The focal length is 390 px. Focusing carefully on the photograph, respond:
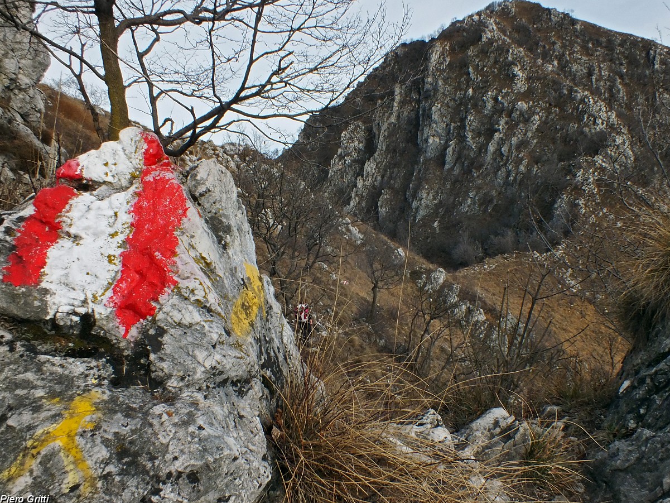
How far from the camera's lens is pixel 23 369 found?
1220 mm

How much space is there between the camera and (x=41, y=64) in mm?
7094

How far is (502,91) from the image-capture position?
129 ft

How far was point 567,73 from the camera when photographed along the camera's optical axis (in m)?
39.4

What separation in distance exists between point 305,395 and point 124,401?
2.67 feet

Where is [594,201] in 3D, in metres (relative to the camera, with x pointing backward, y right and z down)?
(-28.53, 19.34, -3.73)

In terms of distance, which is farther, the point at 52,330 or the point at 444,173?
the point at 444,173

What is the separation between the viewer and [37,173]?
2.15 metres

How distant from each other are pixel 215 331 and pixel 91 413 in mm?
492

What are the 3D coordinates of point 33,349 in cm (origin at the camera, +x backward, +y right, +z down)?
(-128, -97, 32)

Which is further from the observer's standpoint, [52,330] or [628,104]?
[628,104]

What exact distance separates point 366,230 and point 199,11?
1394 cm

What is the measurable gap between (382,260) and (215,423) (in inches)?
596

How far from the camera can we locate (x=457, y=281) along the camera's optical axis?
67.3ft

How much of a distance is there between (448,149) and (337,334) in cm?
4171

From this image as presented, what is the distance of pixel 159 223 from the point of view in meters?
1.70

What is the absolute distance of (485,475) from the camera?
193 centimetres

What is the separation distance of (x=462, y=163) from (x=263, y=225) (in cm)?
3429

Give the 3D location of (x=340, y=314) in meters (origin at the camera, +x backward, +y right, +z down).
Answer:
(-2.13, 0.03, 0.34)

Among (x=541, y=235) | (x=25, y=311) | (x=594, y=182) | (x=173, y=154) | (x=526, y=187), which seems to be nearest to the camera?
(x=25, y=311)

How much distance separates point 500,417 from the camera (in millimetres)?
2807

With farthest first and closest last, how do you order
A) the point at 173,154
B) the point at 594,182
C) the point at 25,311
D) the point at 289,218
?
the point at 594,182 → the point at 289,218 → the point at 173,154 → the point at 25,311

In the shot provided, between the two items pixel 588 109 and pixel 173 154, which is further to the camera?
pixel 588 109
